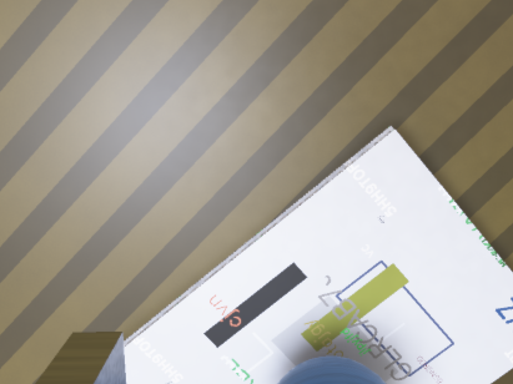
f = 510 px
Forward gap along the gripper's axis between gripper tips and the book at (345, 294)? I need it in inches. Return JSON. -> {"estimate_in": 5.8}
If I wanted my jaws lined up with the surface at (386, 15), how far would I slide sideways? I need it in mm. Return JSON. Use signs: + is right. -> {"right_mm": 32}
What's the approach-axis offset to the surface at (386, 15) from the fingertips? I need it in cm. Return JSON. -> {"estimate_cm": 15.1}
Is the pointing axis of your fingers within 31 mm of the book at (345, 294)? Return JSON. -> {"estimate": false}
